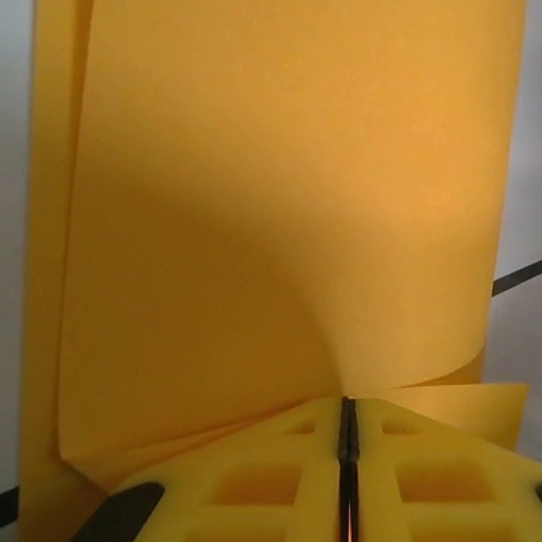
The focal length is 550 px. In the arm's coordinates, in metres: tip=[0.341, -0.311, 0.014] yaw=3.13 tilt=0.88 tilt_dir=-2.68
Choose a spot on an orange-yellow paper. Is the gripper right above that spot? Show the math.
Orange-yellow paper: at (289, 67)
Going straight down, the gripper lands at: (327, 413)
Gap right in the picture ≈ -0.009 m
Gap up in the picture ≈ 0.059 m
Picture right, in the arm's axes = (cos(yaw), sin(yaw)) = (cos(3.13), sin(3.13)) = (-1.000, 0.012)
Picture up, in the arm's axes = (-sin(yaw), cos(yaw)) = (-0.012, -1.000)
Move = gap right × picture right + gap up × picture up = -0.009 × (-1.000, 0.012) + 0.059 × (-0.012, -1.000) = (0.008, -0.059) m
New position = tip + move = (0.341, -0.311) + (0.008, -0.059) = (0.349, -0.370) m
Distance to move = √(0.008² + (-0.059)²) = 0.060 m
Lined up (within 0.02 m)? 0.060 ≥ 0.02, so no
